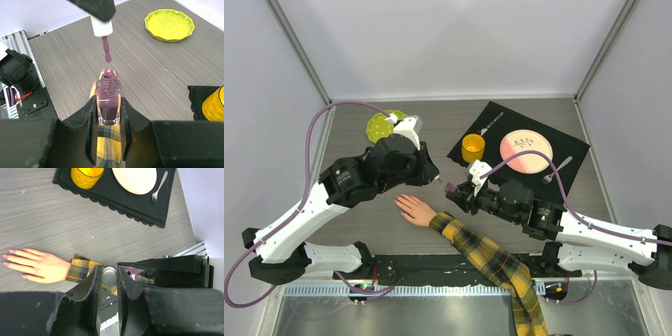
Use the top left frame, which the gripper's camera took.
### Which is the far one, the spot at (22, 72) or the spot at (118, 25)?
spot at (118, 25)

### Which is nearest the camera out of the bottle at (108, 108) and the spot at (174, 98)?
bottle at (108, 108)

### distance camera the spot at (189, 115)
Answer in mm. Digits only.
384

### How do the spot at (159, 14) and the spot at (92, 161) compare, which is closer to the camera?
spot at (92, 161)

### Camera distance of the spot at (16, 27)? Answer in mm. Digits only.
586

